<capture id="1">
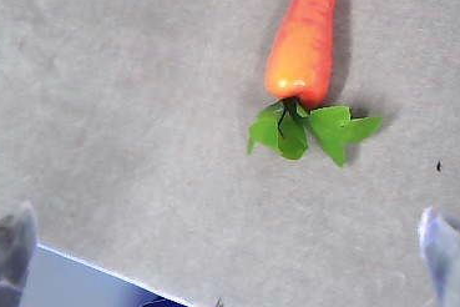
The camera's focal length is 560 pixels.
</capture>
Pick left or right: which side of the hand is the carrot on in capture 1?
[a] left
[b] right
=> [b] right
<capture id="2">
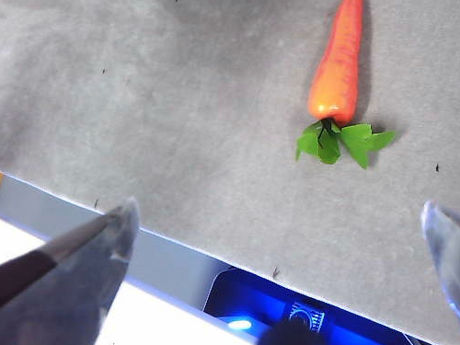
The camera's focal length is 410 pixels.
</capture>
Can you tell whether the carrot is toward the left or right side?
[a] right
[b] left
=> [a] right
